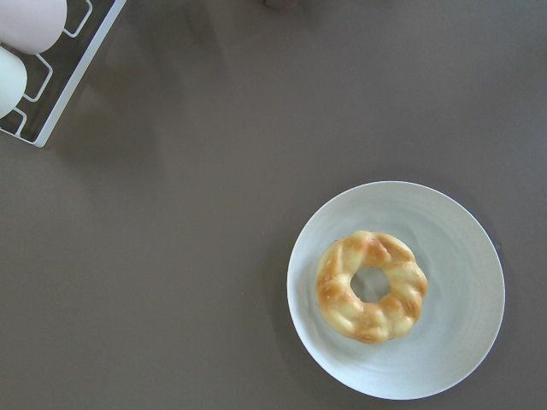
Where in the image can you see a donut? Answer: <371, 286>
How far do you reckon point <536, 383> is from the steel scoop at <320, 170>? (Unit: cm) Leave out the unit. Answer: not in the image
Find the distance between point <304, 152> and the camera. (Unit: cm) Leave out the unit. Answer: 41.9
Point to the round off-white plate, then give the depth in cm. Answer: <444, 222>, 38.3 centimeters
